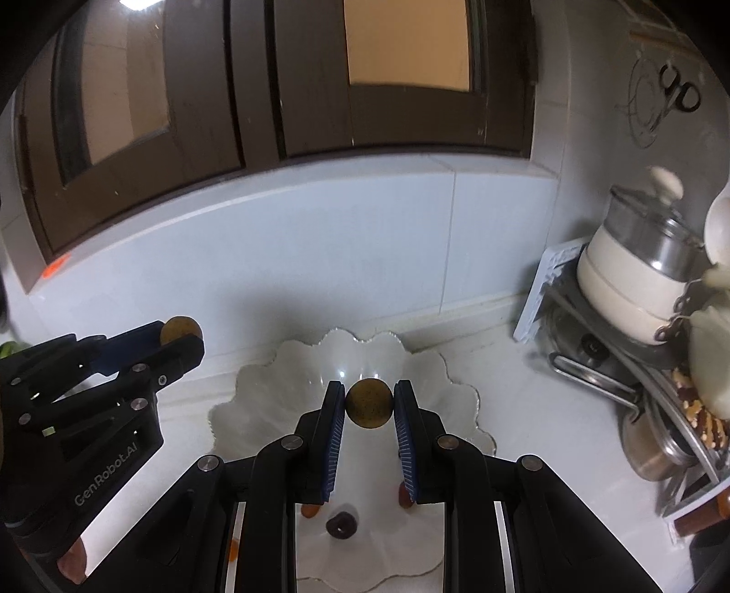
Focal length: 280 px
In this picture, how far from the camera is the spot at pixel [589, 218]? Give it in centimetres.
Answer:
35.6 cm.
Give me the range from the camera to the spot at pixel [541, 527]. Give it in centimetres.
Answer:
3.9 cm.
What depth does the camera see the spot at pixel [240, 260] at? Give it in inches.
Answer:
10.2 in.
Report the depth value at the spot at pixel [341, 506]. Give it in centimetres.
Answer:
23.6 cm.
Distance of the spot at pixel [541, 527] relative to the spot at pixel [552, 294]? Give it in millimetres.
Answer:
332 mm.
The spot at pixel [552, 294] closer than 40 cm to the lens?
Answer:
Yes.
